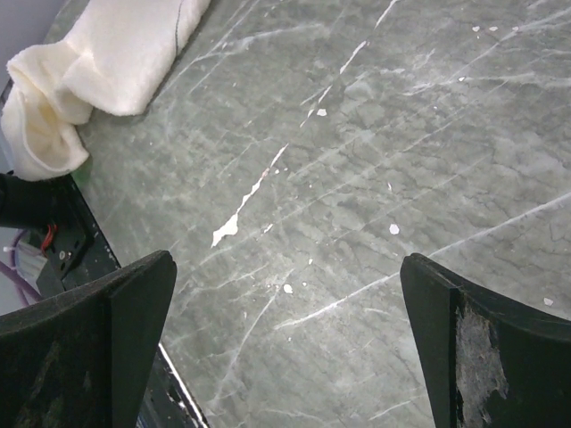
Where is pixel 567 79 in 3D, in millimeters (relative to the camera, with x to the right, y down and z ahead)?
(166, -79, 218)

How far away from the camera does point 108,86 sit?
17.46 inches

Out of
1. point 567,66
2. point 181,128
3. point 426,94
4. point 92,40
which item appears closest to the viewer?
point 567,66

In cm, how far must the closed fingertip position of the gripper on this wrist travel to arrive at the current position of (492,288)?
14.5

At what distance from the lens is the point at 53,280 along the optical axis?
18.84 inches

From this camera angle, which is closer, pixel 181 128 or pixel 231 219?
pixel 231 219

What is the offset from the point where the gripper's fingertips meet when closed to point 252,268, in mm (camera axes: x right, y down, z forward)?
(-28, 27, 174)

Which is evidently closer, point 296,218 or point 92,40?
point 296,218

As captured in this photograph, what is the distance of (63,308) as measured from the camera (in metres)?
0.089

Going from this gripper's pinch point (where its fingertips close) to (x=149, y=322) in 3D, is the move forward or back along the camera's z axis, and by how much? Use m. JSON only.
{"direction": "back", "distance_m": 0.023}

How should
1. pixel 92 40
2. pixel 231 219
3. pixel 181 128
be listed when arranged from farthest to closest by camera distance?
pixel 92 40 → pixel 181 128 → pixel 231 219

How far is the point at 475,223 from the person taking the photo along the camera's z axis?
0.767 feet

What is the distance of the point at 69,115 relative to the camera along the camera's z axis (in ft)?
1.577

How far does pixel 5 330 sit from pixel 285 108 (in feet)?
0.929

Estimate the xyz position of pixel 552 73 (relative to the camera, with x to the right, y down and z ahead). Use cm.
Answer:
(16.0, -8.4, 22.2)

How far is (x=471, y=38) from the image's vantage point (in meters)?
0.252

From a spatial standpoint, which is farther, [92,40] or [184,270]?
[92,40]

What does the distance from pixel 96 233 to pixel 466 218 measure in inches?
15.46

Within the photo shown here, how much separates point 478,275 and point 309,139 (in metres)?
0.161

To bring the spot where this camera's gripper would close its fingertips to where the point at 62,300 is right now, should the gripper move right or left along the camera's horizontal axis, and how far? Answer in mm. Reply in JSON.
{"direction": "left", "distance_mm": 55}

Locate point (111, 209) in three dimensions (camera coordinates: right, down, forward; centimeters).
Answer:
(-19.6, -0.6, 44.5)

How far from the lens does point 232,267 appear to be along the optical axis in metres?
0.335

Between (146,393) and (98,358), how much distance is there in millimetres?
311

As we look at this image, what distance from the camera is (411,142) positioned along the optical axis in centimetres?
26.4

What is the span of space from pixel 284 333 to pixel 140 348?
19.0 centimetres

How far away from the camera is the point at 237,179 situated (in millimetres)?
347

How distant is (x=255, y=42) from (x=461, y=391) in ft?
1.130
